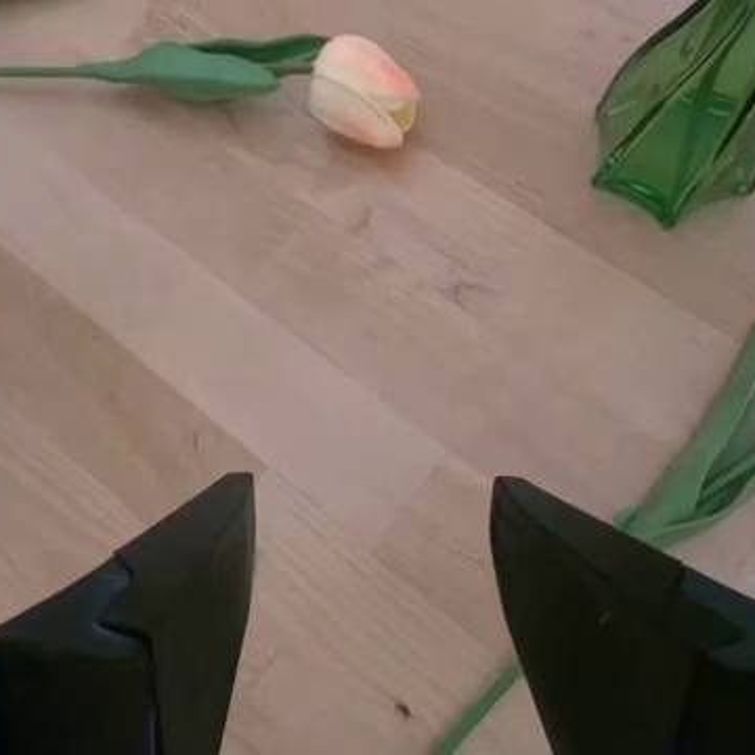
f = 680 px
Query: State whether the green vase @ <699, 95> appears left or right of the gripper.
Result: right
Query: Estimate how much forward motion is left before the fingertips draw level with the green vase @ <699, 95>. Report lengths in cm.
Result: 13.5
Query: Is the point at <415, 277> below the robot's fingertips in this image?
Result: no
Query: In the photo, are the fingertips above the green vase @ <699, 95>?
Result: no
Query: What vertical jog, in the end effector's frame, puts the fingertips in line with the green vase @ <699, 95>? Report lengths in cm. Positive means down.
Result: -6.6
